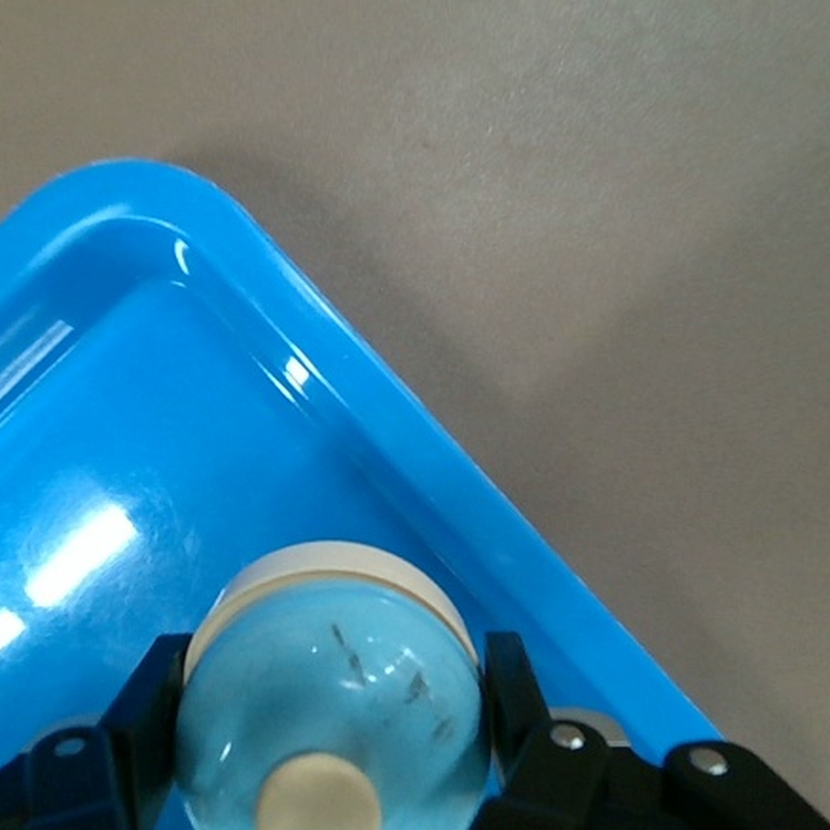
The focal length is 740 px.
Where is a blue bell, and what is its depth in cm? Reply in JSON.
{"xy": [334, 700], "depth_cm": 11.8}
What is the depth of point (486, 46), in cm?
19.4
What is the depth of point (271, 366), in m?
0.20
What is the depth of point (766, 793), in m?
0.10
